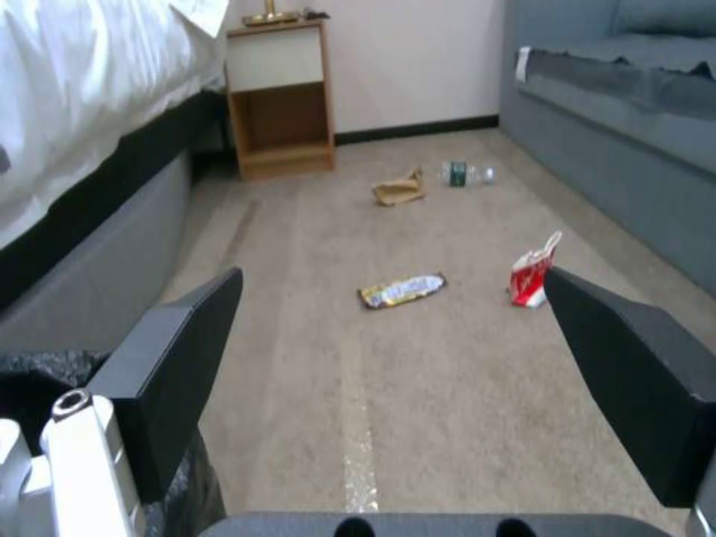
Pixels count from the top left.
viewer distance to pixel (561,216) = 1049mm
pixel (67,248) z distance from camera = 652mm
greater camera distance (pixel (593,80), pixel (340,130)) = pixel (340,130)
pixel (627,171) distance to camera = 911mm
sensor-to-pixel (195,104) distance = 1309mm
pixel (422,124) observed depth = 1812mm
